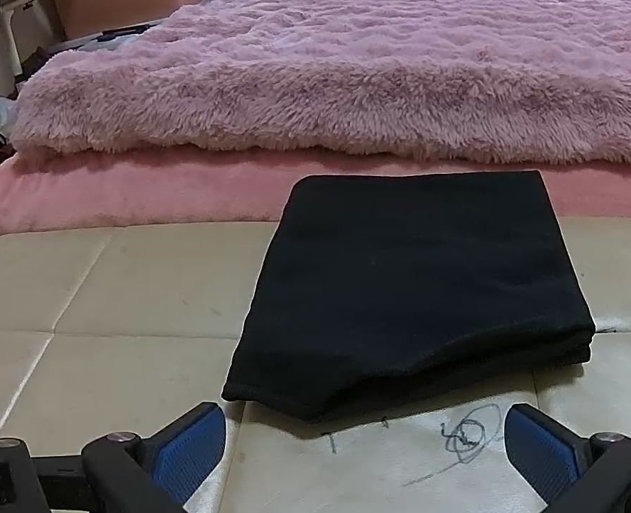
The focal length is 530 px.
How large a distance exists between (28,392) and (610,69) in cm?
68.2

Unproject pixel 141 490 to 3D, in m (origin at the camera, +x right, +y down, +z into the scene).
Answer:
(-0.029, 0.038, 0.077)

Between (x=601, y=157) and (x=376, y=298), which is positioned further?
(x=601, y=157)

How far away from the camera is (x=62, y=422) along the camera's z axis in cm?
35.1

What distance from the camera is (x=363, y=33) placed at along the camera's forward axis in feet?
2.40

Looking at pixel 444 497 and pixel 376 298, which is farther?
pixel 376 298

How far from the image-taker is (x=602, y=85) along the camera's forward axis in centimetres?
49.3

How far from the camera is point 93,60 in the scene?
1.972 ft

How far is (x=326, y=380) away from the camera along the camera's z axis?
31.7 centimetres

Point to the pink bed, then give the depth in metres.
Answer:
[433, 45], 0.596 metres

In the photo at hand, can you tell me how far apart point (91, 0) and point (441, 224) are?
181.2 centimetres

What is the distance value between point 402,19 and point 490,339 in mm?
695

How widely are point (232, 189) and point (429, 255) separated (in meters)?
0.24

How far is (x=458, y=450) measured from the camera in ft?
0.98

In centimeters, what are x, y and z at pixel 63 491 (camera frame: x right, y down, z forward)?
(-4.8, 4.3, 8.4)

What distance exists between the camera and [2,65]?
1415 mm

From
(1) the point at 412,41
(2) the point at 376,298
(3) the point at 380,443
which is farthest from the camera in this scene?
(1) the point at 412,41

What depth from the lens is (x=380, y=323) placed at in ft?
1.14
